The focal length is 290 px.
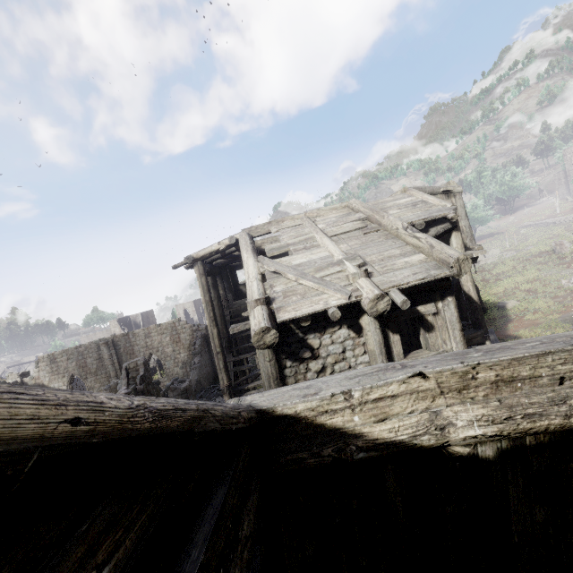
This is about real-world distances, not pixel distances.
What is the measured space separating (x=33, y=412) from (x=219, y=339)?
11022 mm

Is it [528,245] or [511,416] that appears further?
[528,245]

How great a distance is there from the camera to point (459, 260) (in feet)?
21.3

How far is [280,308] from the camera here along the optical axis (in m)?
6.61

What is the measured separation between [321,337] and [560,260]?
99.8 feet

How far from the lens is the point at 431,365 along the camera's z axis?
9.06 feet

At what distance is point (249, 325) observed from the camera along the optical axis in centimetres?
661

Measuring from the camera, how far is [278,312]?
255 inches

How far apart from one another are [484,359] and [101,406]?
3.02 metres

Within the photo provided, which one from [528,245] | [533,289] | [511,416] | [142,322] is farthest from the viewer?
[142,322]

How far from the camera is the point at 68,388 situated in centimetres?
3020

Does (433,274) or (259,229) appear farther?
(259,229)

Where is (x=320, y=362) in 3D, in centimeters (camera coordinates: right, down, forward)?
(83, 181, 687)

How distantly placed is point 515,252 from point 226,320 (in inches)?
1463

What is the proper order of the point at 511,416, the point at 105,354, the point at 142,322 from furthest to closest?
the point at 142,322, the point at 105,354, the point at 511,416

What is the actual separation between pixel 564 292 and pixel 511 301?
300 centimetres

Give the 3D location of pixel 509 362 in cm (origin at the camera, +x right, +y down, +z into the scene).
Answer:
(206, 70, 265)

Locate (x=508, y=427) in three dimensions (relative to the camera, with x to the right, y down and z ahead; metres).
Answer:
(2.04, 1.30, 2.64)

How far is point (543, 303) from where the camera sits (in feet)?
60.7

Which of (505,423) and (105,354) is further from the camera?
(105,354)

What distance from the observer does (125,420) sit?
46.6 inches

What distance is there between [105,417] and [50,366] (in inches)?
1513

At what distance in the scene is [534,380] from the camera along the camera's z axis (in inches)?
105
